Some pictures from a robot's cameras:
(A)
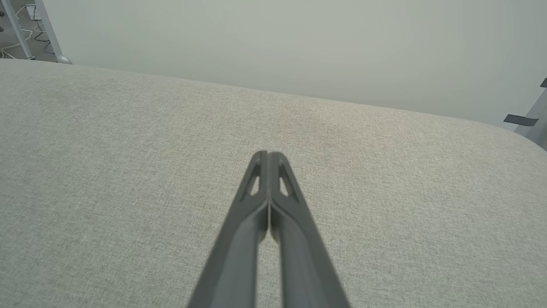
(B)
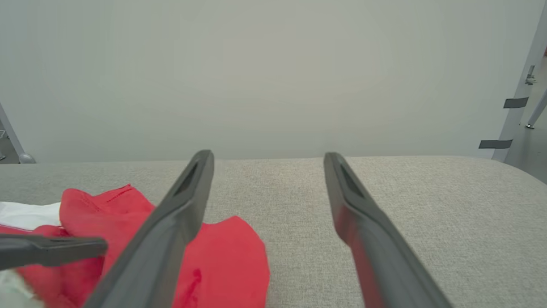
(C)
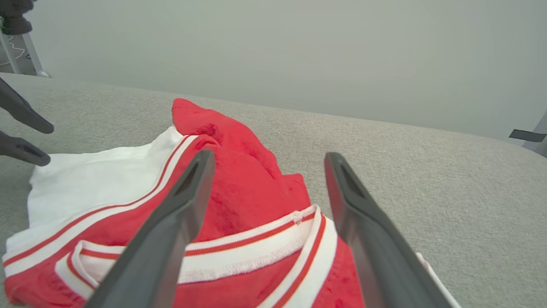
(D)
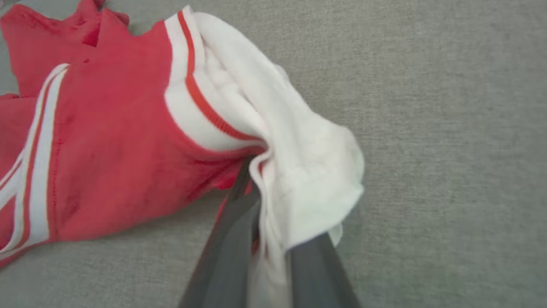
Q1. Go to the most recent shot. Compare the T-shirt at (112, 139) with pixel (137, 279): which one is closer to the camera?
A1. the T-shirt at (112, 139)

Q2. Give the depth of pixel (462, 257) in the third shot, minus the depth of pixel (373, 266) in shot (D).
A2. 4.0 inches

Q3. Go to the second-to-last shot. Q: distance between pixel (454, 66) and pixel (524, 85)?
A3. 5.2 inches

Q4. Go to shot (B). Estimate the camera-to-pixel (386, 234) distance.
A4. 2.9 inches

